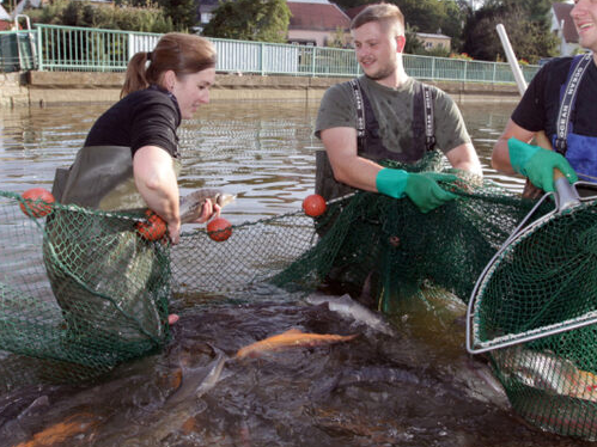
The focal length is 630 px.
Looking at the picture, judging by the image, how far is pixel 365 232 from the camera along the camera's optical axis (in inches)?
183

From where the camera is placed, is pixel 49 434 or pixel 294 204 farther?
pixel 294 204

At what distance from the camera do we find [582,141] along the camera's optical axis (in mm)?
3417

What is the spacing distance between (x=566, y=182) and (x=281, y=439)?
1886 millimetres

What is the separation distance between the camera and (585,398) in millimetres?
2863

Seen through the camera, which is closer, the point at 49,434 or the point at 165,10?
the point at 49,434

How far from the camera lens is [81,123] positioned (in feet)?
49.9

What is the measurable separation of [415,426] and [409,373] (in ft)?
1.85

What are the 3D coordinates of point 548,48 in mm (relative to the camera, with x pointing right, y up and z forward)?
(21885, 15360, 53417)

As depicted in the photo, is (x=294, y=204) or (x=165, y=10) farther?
(x=165, y=10)

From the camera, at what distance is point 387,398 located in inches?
141

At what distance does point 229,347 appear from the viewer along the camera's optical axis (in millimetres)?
4264

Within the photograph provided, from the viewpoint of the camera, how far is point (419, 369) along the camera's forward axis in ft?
12.8

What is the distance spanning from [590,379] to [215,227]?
7.96 ft

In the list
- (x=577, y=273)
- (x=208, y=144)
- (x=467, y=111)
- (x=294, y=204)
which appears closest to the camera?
(x=577, y=273)

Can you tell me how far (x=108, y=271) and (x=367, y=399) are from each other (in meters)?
1.61

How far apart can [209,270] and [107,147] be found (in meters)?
2.05

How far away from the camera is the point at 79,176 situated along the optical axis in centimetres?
371

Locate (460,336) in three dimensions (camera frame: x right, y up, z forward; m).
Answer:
(1.13, -0.79, 4.34)

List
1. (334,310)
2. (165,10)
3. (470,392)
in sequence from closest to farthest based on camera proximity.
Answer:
(470,392)
(334,310)
(165,10)

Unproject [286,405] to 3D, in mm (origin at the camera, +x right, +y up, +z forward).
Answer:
(-63, -1008, 3526)

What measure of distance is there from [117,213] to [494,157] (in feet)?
7.53

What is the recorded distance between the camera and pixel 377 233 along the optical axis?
4.60 m
